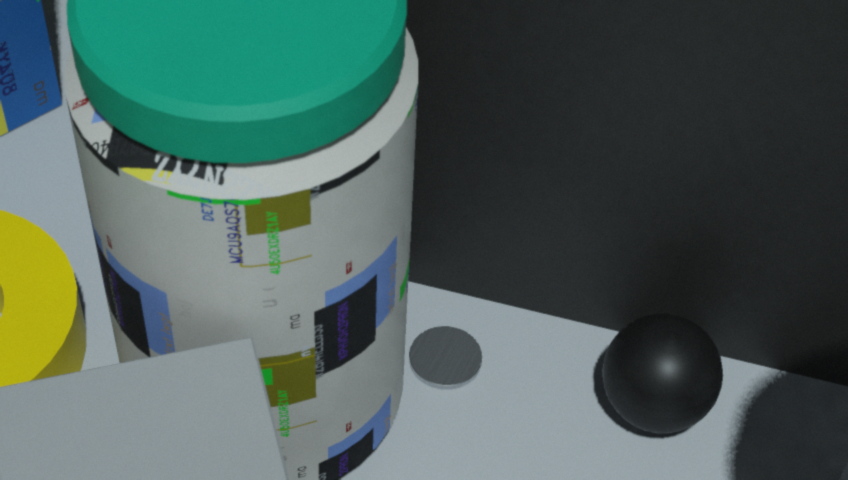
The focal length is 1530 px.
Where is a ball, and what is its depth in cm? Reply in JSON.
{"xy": [662, 373], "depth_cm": 37.4}
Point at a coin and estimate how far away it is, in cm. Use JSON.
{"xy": [445, 357], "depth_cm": 40.6}
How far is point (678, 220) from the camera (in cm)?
37.6
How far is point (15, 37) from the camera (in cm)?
43.1
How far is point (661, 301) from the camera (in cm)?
40.1
